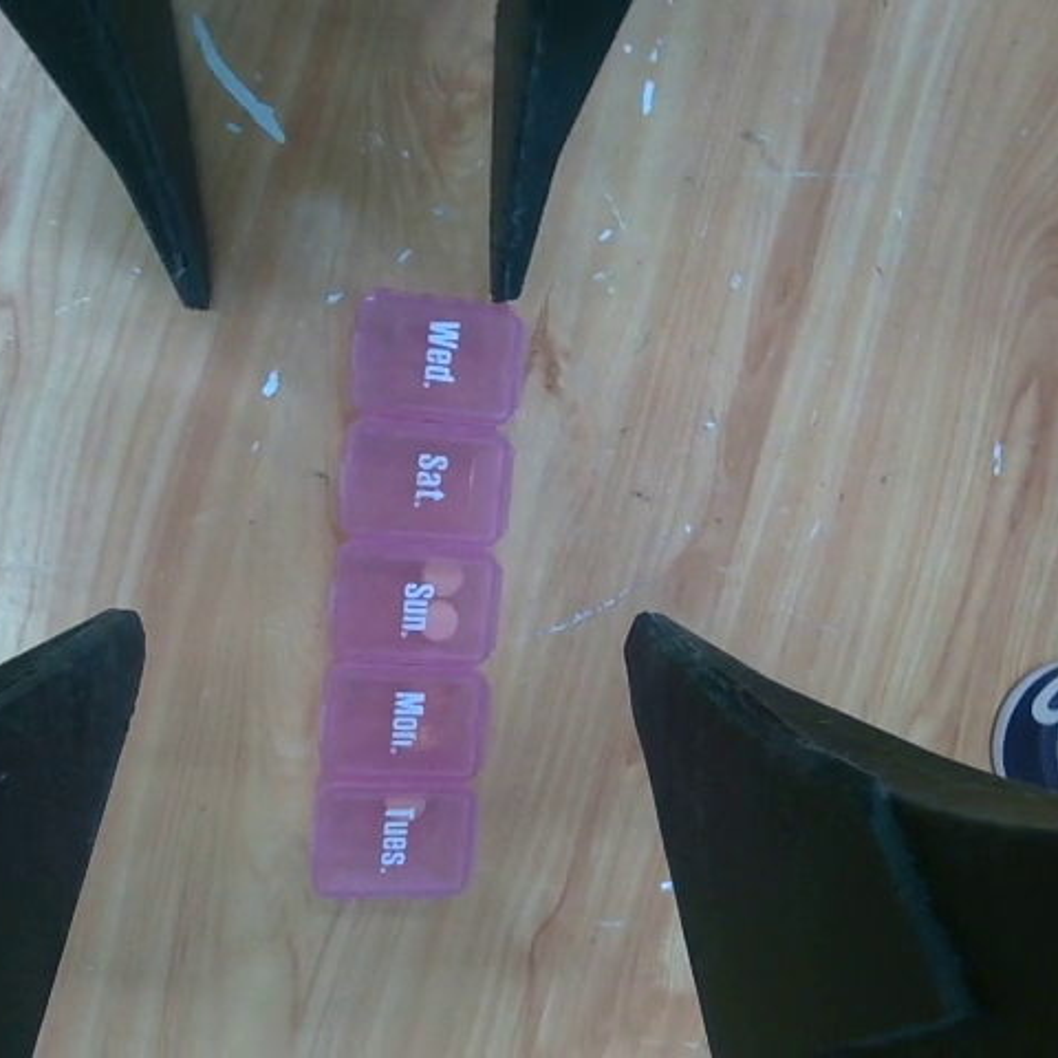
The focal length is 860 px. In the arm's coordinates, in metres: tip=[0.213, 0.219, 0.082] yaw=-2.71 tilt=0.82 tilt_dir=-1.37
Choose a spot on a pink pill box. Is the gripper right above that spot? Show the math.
Pink pill box: at (384, 843)
Where the gripper would land: (326, 581)
Offset right in the picture: about 0.013 m
Offset up in the picture: about -0.067 m
Picture right, in the arm's axes = (cos(yaw), sin(yaw)) = (cos(-2.71), sin(-2.71)) = (-0.908, -0.418)
Picture up, in the arm's axes = (-sin(yaw), cos(yaw)) = (0.418, -0.908)
Move = offset right * picture right + offset up * picture up = 0.013 * (-0.908, -0.418) + (-0.067) * (0.418, -0.908) = (-0.040, 0.055) m
New position = tip + move = (0.213, 0.219) + (-0.040, 0.055) = (0.173, 0.274) m
Distance to move = sqrt((-0.040)^2 + 0.055^2) = 0.068 m
Lined up (within 0.02 m)? 0.068 >= 0.02, so no
